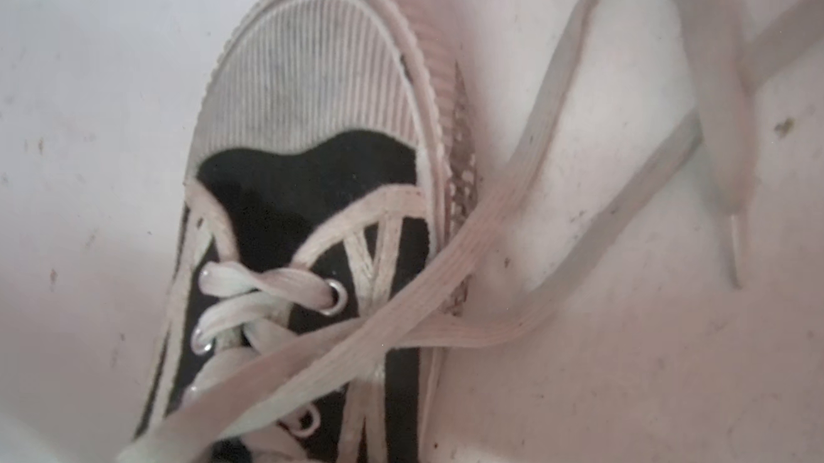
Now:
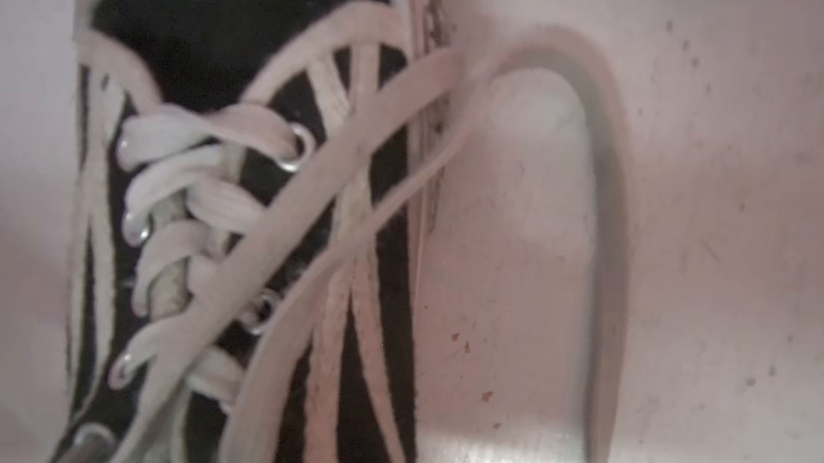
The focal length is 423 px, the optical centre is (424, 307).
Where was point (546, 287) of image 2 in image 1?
out of view
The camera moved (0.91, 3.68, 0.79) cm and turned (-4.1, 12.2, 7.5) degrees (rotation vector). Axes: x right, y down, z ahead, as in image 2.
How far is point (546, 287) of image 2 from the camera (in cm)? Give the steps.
Match in image 1: out of view, so can't triangulate
Estimated depth ≈ 12.9 cm
